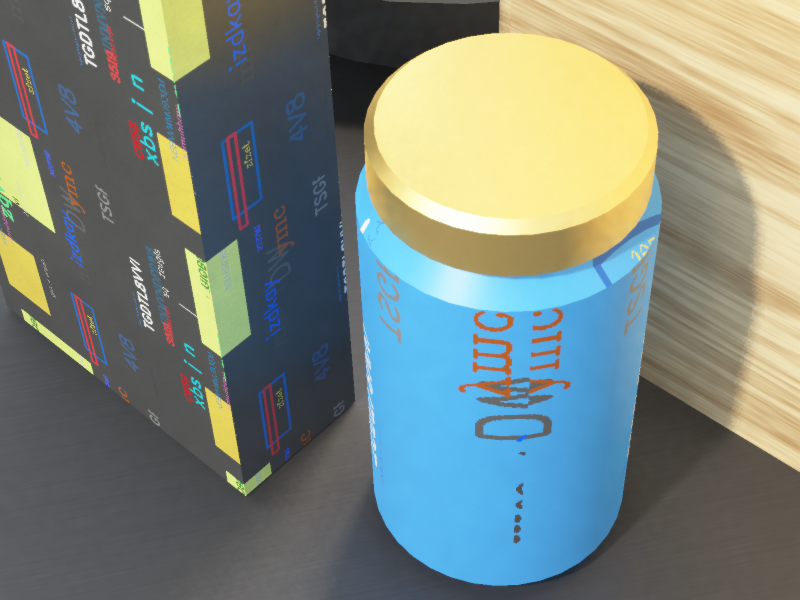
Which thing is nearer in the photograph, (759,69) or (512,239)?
(512,239)

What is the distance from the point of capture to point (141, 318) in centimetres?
37.3

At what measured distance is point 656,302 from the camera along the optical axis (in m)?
0.393

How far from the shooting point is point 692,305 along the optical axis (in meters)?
0.384

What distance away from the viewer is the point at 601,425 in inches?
13.19

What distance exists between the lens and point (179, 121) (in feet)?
0.988

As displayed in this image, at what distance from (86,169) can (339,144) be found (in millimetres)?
142

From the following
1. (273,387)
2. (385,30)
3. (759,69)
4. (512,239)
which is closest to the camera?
(512,239)

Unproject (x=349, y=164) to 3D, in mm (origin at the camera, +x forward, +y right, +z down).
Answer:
(470, -15, -40)

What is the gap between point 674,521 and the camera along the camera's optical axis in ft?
1.267

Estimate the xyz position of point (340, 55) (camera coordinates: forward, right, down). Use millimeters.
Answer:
(501, -19, -76)

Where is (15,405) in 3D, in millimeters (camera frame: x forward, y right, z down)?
(415, -99, 27)

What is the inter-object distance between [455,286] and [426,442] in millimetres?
50

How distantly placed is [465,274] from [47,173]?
11.4 cm

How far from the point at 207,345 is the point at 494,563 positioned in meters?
0.081

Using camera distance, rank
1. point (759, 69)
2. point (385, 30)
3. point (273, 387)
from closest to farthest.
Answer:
1. point (759, 69)
2. point (273, 387)
3. point (385, 30)

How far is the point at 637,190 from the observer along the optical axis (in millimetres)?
292

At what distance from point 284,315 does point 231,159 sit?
0.056m

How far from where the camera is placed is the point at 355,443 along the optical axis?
0.404m

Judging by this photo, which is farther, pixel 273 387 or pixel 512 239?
pixel 273 387

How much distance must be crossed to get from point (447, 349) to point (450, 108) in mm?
46

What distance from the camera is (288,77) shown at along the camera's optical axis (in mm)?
319

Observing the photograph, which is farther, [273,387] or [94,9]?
[273,387]
